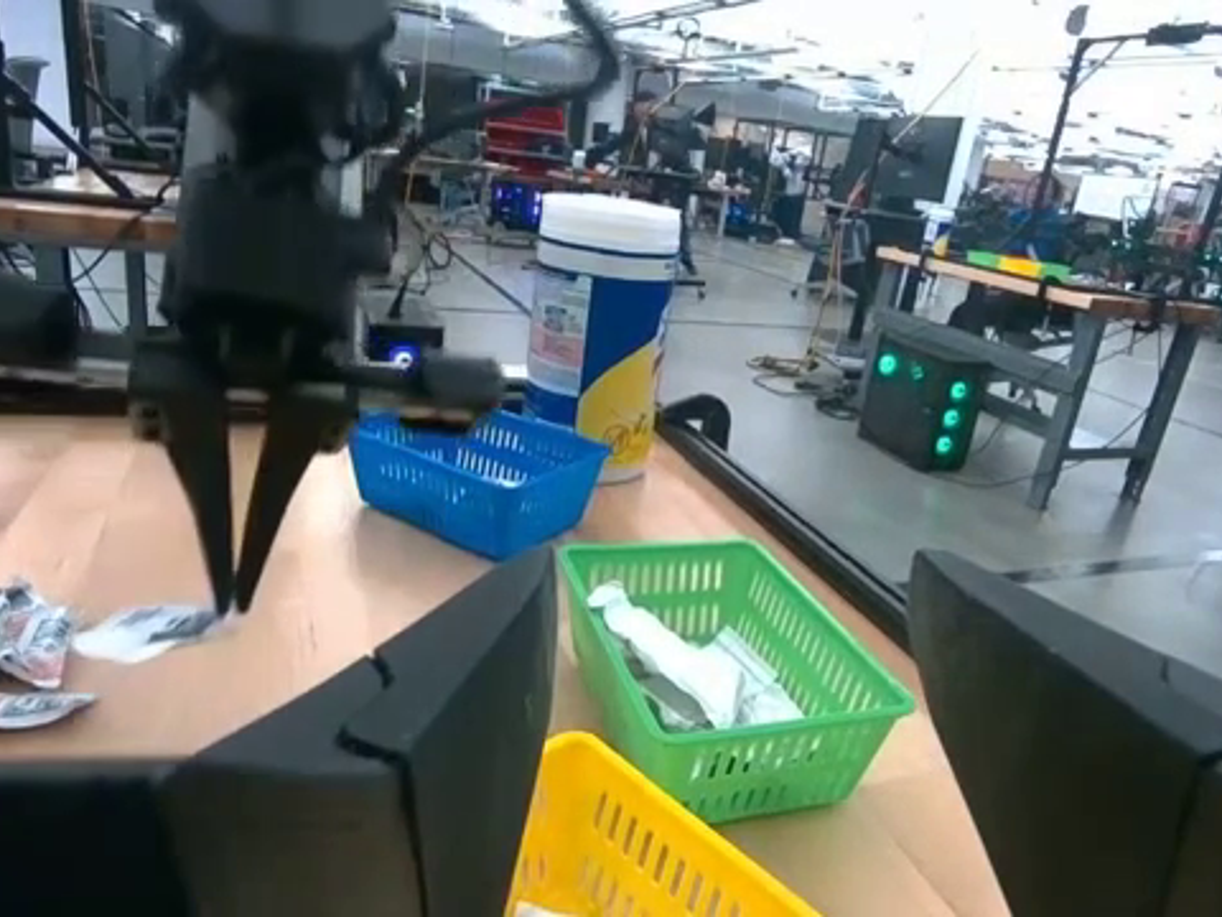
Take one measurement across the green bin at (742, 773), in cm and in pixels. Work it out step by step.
Real size ≈ 16.7 cm
Edge pixels: (588, 545), (842, 799)
Size in pixels = √((842 − 588)² + (799 − 545)²) = 359 px
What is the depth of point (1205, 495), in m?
3.240
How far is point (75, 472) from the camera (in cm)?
55.6
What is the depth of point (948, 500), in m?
2.790
